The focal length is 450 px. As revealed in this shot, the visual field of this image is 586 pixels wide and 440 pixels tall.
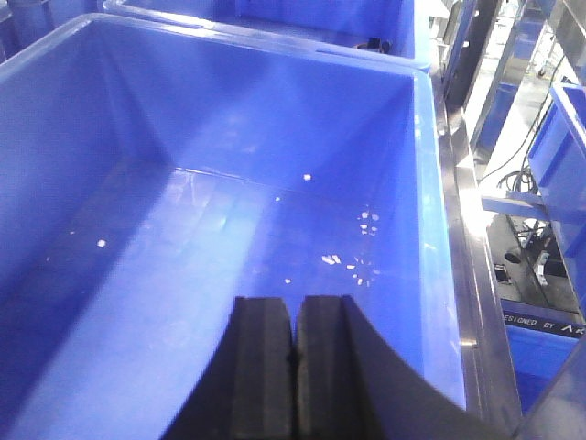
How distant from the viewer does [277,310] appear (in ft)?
0.34

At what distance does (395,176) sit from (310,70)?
130 mm

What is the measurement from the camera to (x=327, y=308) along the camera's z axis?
106 mm

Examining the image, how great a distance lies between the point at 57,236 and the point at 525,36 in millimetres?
729

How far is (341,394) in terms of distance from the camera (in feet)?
0.27

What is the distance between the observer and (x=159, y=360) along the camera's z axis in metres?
0.37

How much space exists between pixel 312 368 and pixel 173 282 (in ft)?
1.18

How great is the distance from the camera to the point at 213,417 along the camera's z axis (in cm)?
7.4

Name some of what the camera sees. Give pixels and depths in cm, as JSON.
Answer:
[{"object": "blue bin", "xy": [183, 229], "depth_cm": 47.5}]

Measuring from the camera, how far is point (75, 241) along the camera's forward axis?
1.473 feet

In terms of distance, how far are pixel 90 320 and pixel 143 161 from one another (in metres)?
0.21

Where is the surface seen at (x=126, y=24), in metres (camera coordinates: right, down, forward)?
(-0.160, -0.175, 0.445)

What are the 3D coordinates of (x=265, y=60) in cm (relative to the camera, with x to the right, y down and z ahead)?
(-2.5, -14.0, 44.0)

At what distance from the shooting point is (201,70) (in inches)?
17.98

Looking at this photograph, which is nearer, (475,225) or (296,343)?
(296,343)

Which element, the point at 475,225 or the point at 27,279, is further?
the point at 475,225

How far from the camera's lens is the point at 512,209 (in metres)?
0.91

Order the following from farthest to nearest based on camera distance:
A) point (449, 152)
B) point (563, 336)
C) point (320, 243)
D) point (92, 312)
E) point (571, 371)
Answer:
point (563, 336), point (449, 152), point (320, 243), point (92, 312), point (571, 371)
